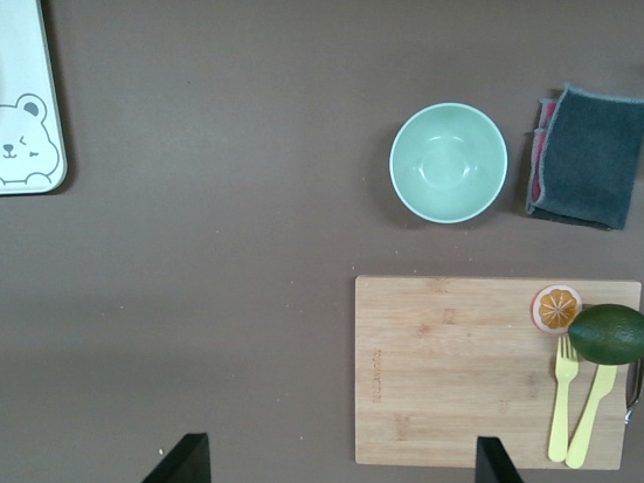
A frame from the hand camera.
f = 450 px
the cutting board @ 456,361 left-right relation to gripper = right
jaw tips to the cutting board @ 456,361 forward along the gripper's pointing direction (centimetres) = 37
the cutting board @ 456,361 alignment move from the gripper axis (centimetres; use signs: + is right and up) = [11, -8]
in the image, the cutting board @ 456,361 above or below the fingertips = above
